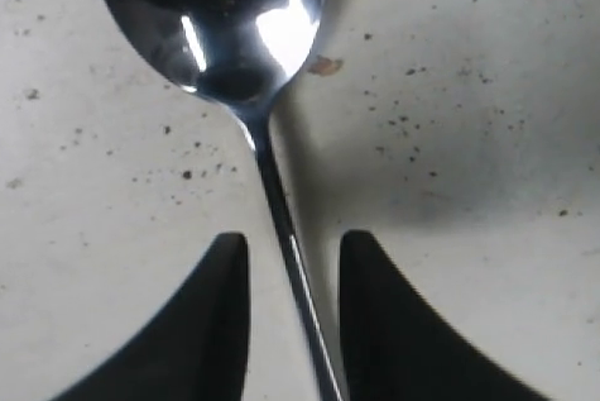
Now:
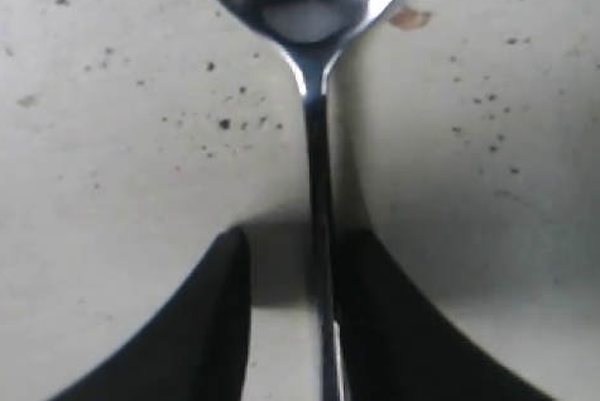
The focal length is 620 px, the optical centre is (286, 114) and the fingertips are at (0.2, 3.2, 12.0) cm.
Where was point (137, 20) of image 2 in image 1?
[98, 102]
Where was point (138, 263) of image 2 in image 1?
[132, 303]
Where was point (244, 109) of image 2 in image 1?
[201, 160]
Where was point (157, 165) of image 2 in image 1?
[135, 218]
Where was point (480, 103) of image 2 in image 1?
[395, 124]
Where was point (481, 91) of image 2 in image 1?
[394, 115]
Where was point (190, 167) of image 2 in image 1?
[163, 215]
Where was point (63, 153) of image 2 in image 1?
[53, 222]
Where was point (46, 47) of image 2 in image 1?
[24, 136]
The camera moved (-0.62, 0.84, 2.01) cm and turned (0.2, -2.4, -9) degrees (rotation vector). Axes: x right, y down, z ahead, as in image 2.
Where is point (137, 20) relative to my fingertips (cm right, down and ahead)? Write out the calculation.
Match in image 1: (98, 102)
Lens distortion: small
Without the rotation = (98, 102) rotated by (-0.2, 2.4, 9) degrees = (130, 77)
Disparity in y = 77 − 20 = 57 px
Pixels from centre = 77 − 114 = -37 px
Depth = (focal length × move down − pixels from centre × move ahead) / disparity = (620 × 0.84 − (-37) × 2.01) / 57 = (520.8 − (-74.37)) / 57 = 595.17 / 57 = 10.4 cm
Right of the camera = (x − centre x) × depth / focal length = (137 − 286) × 10.4 / 620 = -2.5 cm
Down from the camera = (y − centre y) × depth / focal length = (20 − 114) × 10.4 / 620 = -1.6 cm
From the fingertips = (right, down, depth) − fingertips = (-2.5, -1.6, 10.4) − (0.2, 3.2, 12.0) = (-2.7, -4.8, -1.6) cm
If I closed now, would that point be between the fingertips? no
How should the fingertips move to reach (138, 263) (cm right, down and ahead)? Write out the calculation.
Match in image 1: (132, 303)
Lens distortion: small
Without the rotation = (132, 303) rotated by (-0.2, 2.4, 9) degrees = (132, 279)
Disparity in y = 279 − 263 = 16 px
Pixels from centre = 279 − 114 = 165 px
Depth = (focal length × move down − pixels from centre × move ahead) / disparity = (620 × 0.84 − 165 × 2.01) / 16 = (520.8 − 331.65) / 16 = 189.15 / 16 = 11.8 cm
Right of the camera = (x − centre x) × depth / focal length = (138 − 286) × 11.8 / 620 = -2.8 cm
Down from the camera = (y − centre y) × depth / focal length = (263 − 114) × 11.8 / 620 = 2.8 cm
From the fingertips = (right, down, depth) − fingertips = (-2.8, 2.8, 11.8) − (0.2, 3.2, 12.0) = (-3.0, -0.4, -0.2) cm
If I closed now, would that point be between the fingertips? maybe
